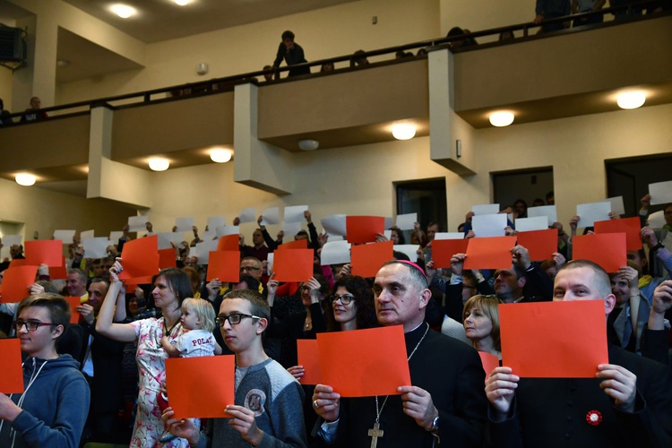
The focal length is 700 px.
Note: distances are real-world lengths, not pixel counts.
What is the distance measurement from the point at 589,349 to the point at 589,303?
14 cm

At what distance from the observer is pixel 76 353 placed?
174 inches

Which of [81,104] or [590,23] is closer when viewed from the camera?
[590,23]

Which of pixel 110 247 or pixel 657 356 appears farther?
pixel 110 247

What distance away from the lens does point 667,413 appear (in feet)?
7.12

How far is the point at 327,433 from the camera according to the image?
258 cm

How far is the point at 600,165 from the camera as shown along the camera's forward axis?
863cm

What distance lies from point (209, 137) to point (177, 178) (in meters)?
1.82

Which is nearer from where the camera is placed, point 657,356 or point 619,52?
point 657,356

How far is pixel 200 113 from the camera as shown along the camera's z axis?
10312mm

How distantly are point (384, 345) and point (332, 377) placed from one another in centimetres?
24

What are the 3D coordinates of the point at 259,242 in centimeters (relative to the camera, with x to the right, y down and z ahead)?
(-87, 21, 791)

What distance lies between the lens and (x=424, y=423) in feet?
7.39

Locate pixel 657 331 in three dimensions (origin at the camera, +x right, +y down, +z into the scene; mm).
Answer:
(1340, 450, 2904)

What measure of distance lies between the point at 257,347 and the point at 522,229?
3942mm

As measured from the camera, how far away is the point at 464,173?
923 centimetres

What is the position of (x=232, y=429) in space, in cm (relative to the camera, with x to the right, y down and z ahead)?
(-42, 83, 282)

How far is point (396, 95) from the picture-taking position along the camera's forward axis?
8.91m

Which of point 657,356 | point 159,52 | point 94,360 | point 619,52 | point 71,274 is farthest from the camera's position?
point 159,52

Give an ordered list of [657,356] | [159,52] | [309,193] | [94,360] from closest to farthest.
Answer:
1. [657,356]
2. [94,360]
3. [309,193]
4. [159,52]

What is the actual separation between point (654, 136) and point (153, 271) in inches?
257

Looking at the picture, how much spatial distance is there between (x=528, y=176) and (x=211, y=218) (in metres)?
4.20

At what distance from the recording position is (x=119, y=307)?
4.70 metres
